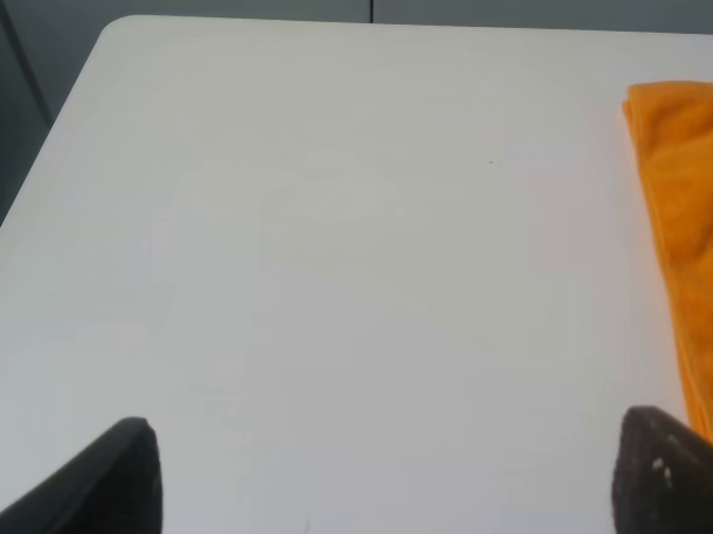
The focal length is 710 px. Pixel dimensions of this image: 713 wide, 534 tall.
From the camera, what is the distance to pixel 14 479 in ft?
1.266

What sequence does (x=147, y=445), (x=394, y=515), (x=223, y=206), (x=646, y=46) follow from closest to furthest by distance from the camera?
(x=147, y=445)
(x=394, y=515)
(x=223, y=206)
(x=646, y=46)

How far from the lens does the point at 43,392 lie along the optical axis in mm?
419

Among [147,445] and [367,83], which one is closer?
[147,445]

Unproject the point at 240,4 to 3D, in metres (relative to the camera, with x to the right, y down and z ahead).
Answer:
(-0.128, -0.288, 0.781)

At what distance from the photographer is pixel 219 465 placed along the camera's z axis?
0.392 meters

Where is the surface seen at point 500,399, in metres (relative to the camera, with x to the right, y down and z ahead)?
(0.085, 0.077, 0.420)

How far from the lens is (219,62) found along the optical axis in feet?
2.042

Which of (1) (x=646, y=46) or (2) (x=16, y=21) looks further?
(2) (x=16, y=21)

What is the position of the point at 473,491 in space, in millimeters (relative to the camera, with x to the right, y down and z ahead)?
(63, 120, 385)

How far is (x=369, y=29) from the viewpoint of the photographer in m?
0.654

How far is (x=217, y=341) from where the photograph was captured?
1.451 feet

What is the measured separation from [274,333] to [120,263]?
121 mm

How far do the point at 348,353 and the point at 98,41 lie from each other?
0.396 m

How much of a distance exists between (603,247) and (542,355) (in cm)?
10.4

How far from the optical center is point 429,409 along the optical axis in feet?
1.359

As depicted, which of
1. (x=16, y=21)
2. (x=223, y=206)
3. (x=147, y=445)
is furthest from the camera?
(x=16, y=21)

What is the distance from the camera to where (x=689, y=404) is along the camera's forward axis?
0.409 meters

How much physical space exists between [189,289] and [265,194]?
3.83 inches

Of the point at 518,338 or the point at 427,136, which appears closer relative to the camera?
the point at 518,338

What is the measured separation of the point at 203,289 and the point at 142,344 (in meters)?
0.053

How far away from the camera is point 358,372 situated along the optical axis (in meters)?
0.429

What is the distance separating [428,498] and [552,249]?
19.8 centimetres
